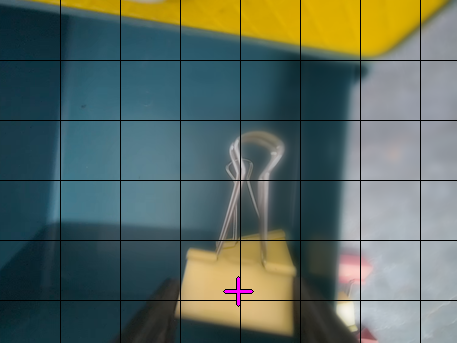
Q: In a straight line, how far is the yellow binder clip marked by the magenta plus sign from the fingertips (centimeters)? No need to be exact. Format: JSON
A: {"estimate_cm": 1}
